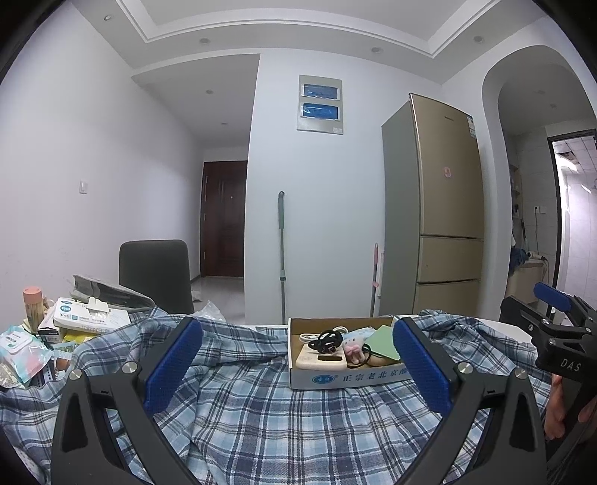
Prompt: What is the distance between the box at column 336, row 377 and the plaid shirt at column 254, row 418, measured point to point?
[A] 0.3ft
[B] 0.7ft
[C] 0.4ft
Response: [C] 0.4ft

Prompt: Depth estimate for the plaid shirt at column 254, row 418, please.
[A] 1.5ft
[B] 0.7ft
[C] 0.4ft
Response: [B] 0.7ft

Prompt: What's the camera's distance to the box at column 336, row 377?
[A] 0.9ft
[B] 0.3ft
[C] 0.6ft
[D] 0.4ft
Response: [A] 0.9ft

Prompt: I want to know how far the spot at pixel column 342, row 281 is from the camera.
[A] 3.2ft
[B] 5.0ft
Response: [B] 5.0ft

